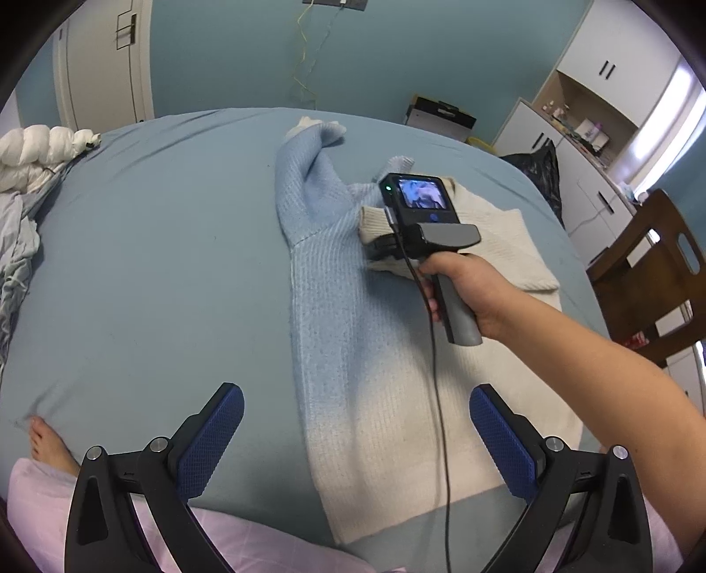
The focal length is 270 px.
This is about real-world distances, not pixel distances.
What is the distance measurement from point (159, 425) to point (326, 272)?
13.11 inches

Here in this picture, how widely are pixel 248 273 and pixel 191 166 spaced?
0.357 m

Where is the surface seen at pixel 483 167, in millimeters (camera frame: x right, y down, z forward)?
(426, -440, 774)

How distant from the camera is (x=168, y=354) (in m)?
0.300

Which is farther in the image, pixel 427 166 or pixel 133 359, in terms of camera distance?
pixel 427 166

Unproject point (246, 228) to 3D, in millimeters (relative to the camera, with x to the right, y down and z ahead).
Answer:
(-196, -120, 434)

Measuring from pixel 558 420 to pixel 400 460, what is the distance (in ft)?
1.142

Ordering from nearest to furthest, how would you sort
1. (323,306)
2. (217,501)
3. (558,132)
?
1. (217,501)
2. (323,306)
3. (558,132)

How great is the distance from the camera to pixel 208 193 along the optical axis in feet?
1.491

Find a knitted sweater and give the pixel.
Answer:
(344, 309)

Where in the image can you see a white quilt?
[40,150]

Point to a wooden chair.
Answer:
[653,273]

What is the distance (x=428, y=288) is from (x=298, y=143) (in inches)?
17.48

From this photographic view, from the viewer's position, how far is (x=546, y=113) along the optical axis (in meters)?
1.299

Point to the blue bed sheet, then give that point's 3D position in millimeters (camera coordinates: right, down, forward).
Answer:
(155, 265), at (-338, -52, 353)

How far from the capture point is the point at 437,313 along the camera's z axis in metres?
0.308

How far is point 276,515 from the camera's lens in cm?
23.7

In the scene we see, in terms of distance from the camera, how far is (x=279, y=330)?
36.5cm

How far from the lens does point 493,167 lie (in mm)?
808

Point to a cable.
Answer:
[434, 375]

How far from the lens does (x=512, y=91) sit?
4.307 ft

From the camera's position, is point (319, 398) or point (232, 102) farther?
point (232, 102)

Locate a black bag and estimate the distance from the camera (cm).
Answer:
(538,172), 115.3 cm
